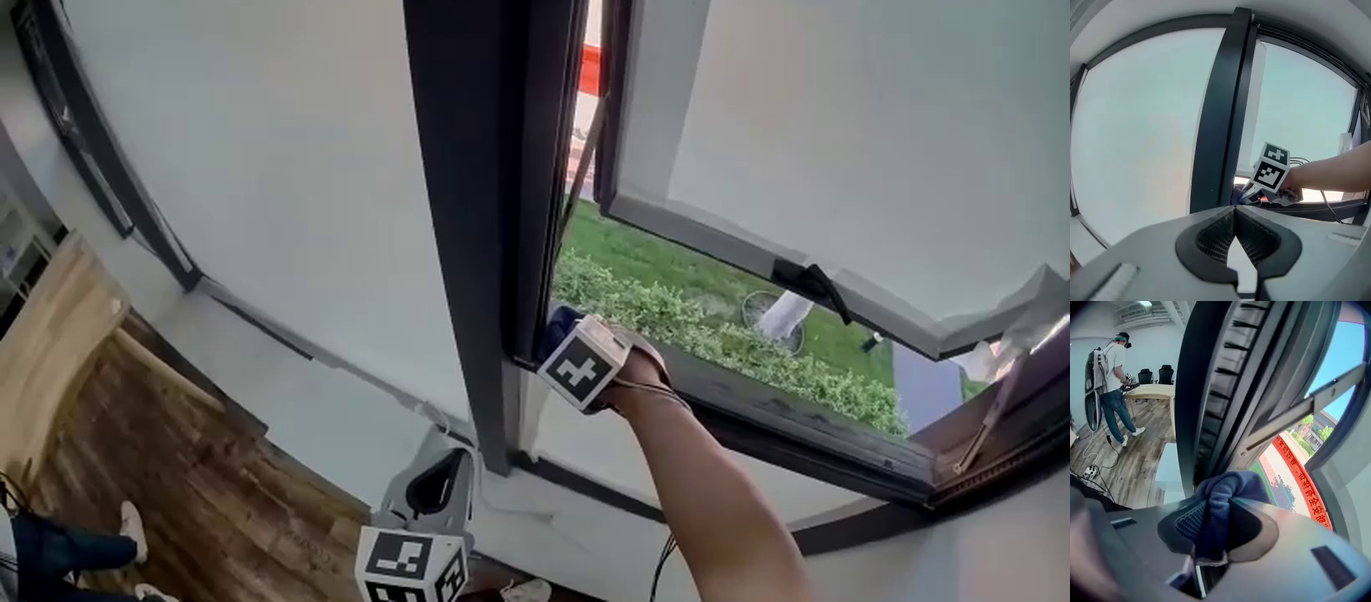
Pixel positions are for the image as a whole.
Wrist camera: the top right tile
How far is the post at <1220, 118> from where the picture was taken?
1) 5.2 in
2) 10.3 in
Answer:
2
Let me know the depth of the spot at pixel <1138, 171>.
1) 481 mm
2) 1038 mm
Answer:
1
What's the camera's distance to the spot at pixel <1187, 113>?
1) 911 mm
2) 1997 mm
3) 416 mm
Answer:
3
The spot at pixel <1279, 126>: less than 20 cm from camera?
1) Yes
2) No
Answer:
2
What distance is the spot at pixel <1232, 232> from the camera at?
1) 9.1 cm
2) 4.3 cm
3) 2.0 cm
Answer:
1
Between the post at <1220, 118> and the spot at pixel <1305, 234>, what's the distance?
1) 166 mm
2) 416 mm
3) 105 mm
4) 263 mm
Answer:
4
